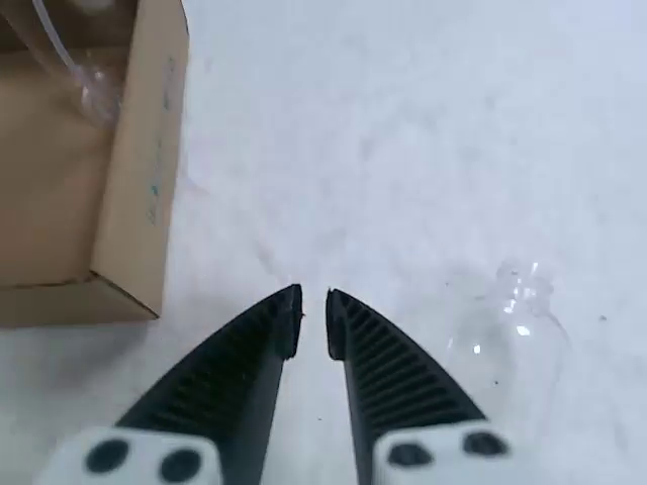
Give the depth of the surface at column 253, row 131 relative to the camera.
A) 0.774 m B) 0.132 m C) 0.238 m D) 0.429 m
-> C
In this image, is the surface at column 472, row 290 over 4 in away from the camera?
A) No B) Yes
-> B
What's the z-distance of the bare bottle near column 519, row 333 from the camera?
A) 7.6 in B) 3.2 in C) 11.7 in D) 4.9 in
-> A
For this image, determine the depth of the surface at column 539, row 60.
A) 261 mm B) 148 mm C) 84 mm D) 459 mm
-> A
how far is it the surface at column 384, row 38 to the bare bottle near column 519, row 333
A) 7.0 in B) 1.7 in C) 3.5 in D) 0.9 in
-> A
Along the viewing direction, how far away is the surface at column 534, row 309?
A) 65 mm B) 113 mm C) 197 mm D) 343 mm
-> C
